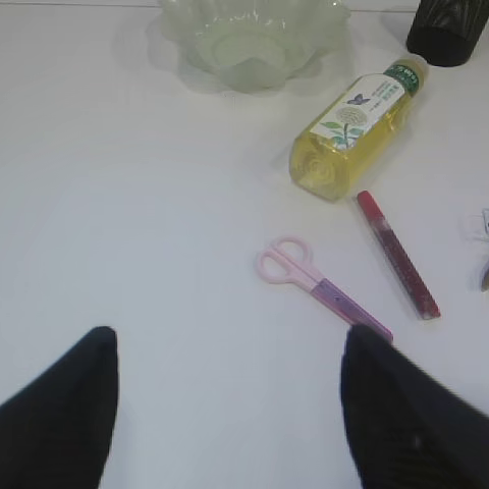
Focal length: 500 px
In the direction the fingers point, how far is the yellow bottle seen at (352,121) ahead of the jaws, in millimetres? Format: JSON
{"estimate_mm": 348}
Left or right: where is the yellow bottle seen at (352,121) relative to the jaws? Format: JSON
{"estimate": "right"}
